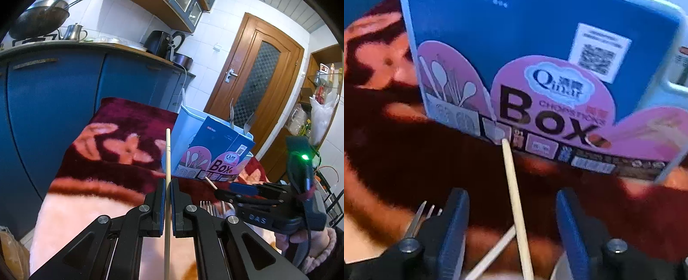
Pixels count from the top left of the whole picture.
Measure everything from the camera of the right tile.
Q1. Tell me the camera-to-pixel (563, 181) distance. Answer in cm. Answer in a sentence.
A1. From the viewpoint of this photo, pixel (563, 181) is 16.0 cm away.

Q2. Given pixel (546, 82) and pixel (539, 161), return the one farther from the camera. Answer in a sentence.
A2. Between pixel (539, 161) and pixel (546, 82), the one that lies farther from the camera is pixel (539, 161).

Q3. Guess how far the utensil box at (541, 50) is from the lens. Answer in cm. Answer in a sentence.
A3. The z-distance from the camera to the utensil box at (541, 50) is 10.5 cm.

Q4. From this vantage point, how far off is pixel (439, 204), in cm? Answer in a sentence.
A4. Relative to the camera, pixel (439, 204) sits at a depth of 14.8 cm.

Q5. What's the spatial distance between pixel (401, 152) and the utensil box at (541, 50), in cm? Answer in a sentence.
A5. The distance of pixel (401, 152) from the utensil box at (541, 50) is about 11.6 cm.

